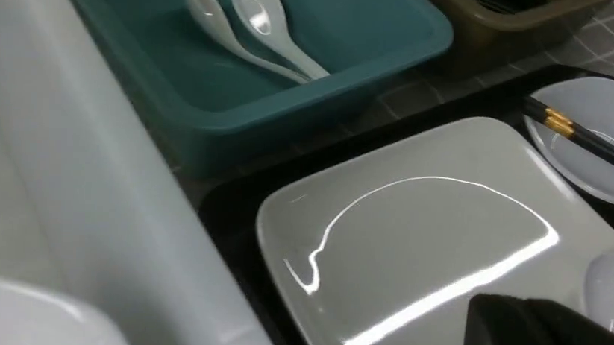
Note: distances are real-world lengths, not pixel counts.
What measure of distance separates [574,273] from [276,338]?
219 mm

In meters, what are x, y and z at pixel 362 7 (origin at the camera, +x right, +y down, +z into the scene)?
(0.044, -0.132, 0.538)

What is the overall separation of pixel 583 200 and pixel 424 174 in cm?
12.1

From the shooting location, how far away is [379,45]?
1.743 ft

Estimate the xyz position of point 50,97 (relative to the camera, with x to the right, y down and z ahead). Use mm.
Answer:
(-129, -38, 332)

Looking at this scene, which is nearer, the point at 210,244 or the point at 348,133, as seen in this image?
the point at 210,244

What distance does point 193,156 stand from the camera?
17.03 inches

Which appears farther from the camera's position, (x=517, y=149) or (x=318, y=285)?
(x=517, y=149)

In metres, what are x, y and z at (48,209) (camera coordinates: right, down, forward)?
(-0.152, 0.022, 0.390)

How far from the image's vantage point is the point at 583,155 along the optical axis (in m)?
0.552

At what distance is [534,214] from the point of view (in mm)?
497

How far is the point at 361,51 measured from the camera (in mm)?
545

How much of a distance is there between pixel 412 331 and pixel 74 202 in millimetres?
214

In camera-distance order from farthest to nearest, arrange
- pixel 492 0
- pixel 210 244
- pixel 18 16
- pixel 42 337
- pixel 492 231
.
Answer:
1. pixel 492 0
2. pixel 492 231
3. pixel 18 16
4. pixel 210 244
5. pixel 42 337

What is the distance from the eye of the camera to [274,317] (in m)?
0.400

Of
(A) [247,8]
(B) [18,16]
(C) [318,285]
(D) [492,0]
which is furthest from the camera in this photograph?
(D) [492,0]

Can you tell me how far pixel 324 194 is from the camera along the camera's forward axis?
469 mm

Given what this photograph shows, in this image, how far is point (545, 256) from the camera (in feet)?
1.562

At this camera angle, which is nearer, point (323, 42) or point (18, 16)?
point (18, 16)

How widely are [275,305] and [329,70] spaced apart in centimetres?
23.2

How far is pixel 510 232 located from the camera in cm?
48.3

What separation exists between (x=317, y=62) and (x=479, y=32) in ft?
0.430

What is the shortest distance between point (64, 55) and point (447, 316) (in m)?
0.275
